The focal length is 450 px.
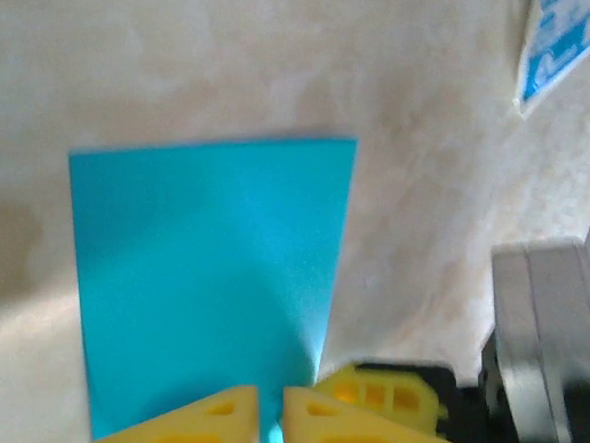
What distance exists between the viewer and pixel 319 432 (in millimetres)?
70

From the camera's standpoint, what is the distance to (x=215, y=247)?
133 millimetres

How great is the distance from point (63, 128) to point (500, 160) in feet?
0.823

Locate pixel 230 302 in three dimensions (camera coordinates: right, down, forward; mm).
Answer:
(-21, 27, 145)

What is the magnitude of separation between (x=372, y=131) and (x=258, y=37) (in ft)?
0.214

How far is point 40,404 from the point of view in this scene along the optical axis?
106mm

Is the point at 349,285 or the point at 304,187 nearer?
the point at 304,187

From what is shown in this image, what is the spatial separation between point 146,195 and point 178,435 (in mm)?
62

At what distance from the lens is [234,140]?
0.127 m

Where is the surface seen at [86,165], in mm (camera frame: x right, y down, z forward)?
(-47, -13, 98)

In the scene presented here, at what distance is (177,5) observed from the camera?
0.103 meters

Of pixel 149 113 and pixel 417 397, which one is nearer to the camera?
pixel 149 113

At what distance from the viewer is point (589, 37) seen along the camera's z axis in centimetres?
30.4

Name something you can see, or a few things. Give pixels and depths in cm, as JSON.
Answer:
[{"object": "flat sheet", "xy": [207, 264], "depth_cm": 13.3}, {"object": "white-and-blue printed card", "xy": [566, 22], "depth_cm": 26.7}]

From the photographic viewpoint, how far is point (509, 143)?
278 mm

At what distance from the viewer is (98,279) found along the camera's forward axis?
10.9cm

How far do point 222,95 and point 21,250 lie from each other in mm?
62

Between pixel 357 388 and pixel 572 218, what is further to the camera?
pixel 572 218
